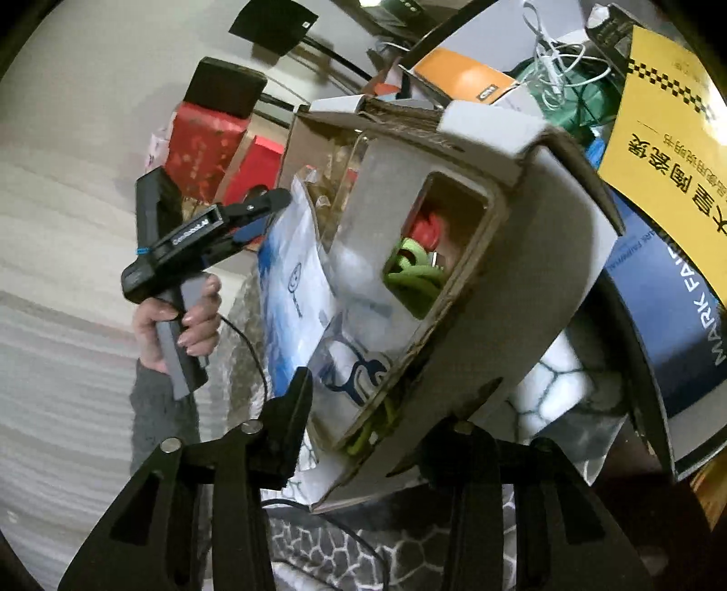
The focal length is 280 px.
**Question:** I wonder if pixel [247, 252] is further away from the camera than pixel [285, 534]. Write 1 for yes and 0 for no.
**Answer:** 1

**Question:** how far apart pixel [176, 389] and pixel [503, 414]
**Answer:** 26.9 centimeters.

**Question:** distance from camera to pixel [176, 389]?
**Answer:** 21.8 centimeters.

**Question:** What's the distance between pixel [205, 231] and pixel [285, 534]?
**Answer:** 37.6 centimeters.

